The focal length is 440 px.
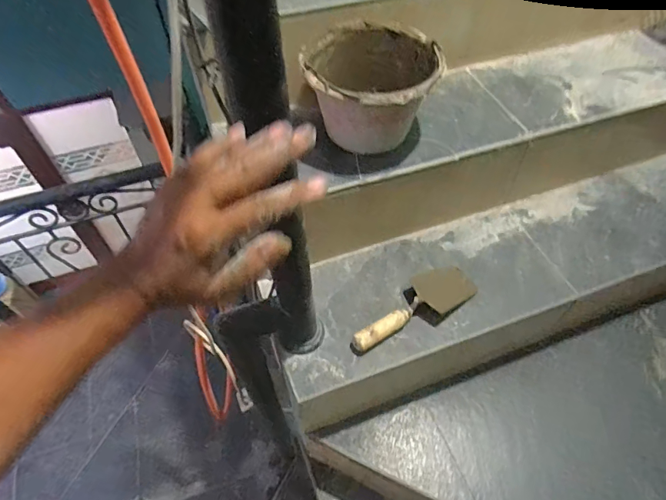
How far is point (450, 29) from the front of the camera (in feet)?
3.100

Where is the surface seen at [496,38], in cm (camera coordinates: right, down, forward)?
(43.0, -55.5, 115.1)

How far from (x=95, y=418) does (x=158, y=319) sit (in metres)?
0.548

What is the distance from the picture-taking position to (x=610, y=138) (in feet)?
3.500

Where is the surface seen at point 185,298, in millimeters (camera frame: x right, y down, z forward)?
(-116, 39, 345)

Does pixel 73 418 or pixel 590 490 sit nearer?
pixel 590 490

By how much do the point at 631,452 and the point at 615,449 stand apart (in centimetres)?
3.0

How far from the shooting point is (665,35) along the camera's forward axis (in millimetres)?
1149

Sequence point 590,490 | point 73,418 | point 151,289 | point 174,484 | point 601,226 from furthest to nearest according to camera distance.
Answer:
1. point 73,418
2. point 174,484
3. point 601,226
4. point 590,490
5. point 151,289

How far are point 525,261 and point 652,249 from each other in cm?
30.9

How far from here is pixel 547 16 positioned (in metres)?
1.141

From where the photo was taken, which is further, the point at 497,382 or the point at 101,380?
the point at 101,380

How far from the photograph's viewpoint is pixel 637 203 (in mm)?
1110

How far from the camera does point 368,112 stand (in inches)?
30.50

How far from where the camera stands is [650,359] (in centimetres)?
107.3

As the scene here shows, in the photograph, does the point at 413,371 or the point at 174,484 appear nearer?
the point at 413,371

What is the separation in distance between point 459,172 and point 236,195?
2.585 ft

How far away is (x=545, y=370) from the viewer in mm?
1060

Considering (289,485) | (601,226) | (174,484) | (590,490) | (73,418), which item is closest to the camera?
(590,490)

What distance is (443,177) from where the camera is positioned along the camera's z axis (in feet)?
3.295

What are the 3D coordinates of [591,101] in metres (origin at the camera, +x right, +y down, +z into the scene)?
(0.593, -0.340, 1.006)

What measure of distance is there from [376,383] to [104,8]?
81.5 cm

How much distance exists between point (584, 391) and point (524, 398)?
5.83 inches
